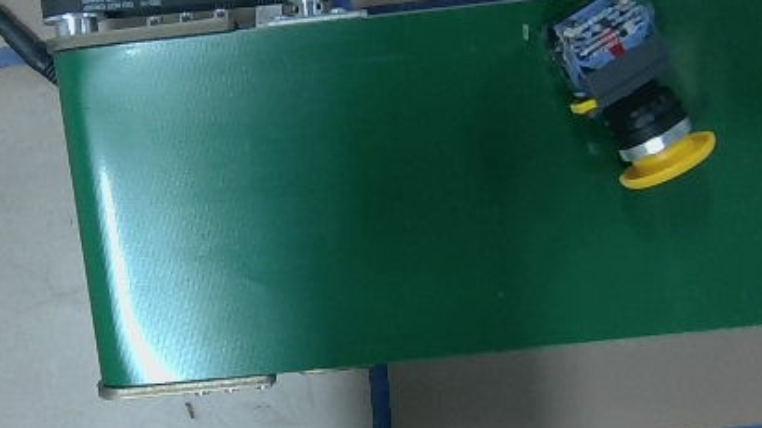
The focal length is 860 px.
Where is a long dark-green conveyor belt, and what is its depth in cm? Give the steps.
Location: (347, 193)
Edges: (466, 9), (501, 349)
Size in the image = √((501 - 466)² + (349 - 9)²) = 342 px
Actual size ≈ 14.7 cm
Distance = focal length × actual size / size in the image = 860 × 14.7 / 342 = 37.0 cm
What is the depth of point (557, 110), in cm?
36.2
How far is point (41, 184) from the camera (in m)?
0.442
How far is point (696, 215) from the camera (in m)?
0.368
